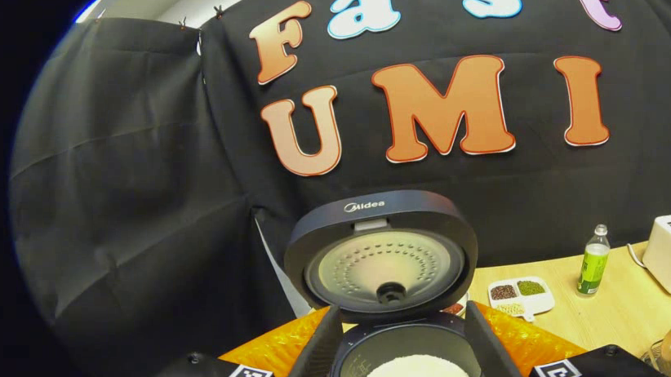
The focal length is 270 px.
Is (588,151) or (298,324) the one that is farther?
(588,151)

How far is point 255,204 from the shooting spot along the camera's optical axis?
1113mm

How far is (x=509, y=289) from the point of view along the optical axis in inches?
19.74

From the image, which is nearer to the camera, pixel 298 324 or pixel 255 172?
pixel 298 324

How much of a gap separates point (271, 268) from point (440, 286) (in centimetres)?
96.8

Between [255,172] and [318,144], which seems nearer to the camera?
[318,144]

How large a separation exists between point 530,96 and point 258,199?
1073 mm

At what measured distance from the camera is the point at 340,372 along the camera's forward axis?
0.916 feet

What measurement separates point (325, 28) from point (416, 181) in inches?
25.85

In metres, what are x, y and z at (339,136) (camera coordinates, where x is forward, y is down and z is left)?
(0.820, -0.187, -0.008)

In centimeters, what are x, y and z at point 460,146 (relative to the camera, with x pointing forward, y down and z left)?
(62.5, -13.1, -32.7)

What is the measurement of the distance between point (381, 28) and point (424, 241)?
2.360 feet

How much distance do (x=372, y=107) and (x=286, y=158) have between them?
40.6 cm

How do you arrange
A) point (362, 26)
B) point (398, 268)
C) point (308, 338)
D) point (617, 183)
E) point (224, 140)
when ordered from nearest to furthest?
point (308, 338)
point (398, 268)
point (617, 183)
point (362, 26)
point (224, 140)

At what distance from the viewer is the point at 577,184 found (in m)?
0.475

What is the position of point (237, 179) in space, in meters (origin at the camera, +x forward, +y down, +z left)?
(1.084, -0.048, 0.429)

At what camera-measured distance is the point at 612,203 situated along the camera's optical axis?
418mm

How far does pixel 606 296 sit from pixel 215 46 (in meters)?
1.746

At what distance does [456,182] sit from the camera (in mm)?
660

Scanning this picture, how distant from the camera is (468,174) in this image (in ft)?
2.087

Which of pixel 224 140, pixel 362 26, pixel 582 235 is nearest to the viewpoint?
pixel 582 235

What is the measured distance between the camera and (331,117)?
808mm

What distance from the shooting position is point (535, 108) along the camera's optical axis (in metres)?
0.489
